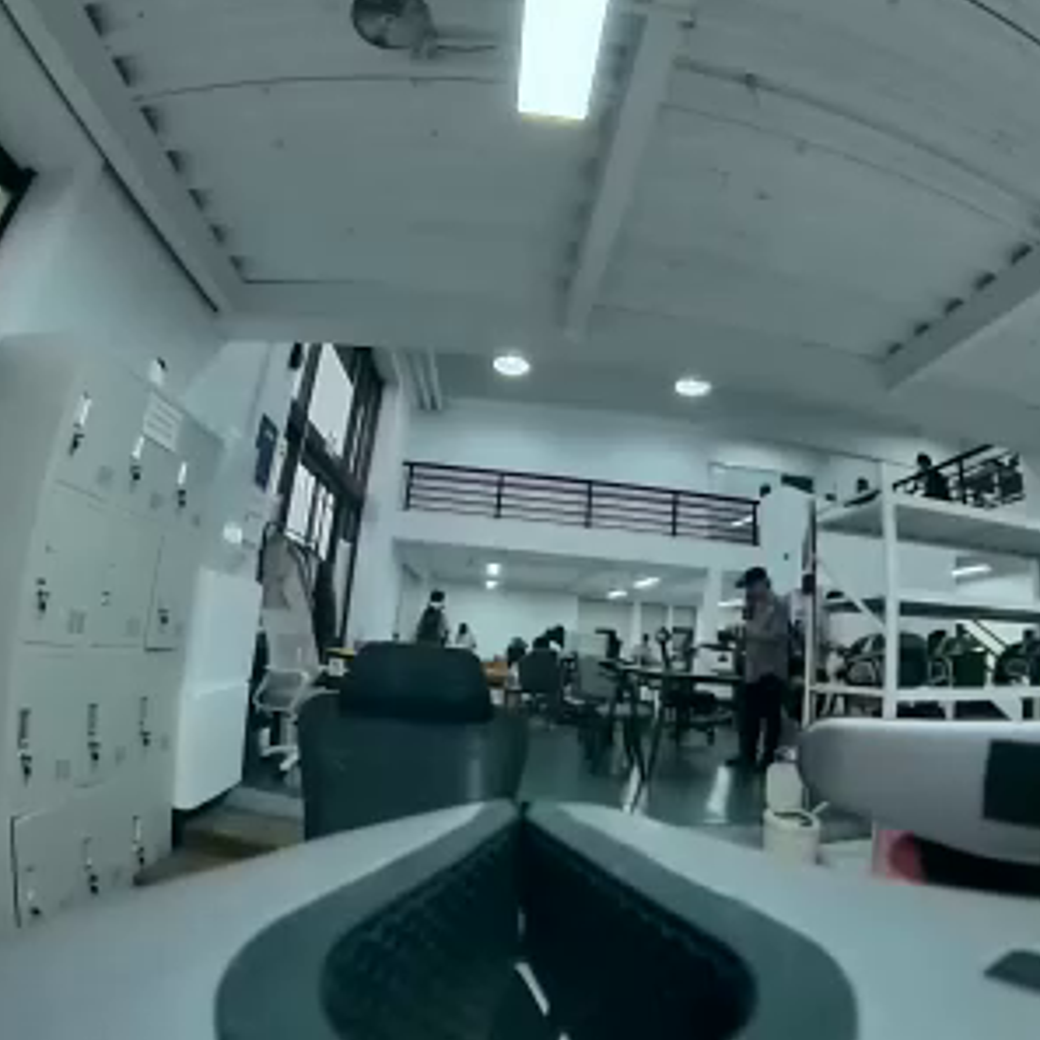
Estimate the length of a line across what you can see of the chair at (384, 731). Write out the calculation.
True size ≈ 46.0 cm
Edges: (299, 748), (502, 709)
Size in the image = √((502 − 299)² + (748 − 709)²) = 207 px
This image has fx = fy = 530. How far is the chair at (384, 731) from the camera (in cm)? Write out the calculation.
Depth = focal length × true size / size in the image = 530 × 46.0 / 207 = 117.8 cm
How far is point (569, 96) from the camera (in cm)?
114.5
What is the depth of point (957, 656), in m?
2.005
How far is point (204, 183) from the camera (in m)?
1.824
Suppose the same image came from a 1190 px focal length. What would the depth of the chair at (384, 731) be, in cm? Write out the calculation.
Depth = focal length × true size / size in the image = 1190 × 46.0 / 207 = 264.4 cm
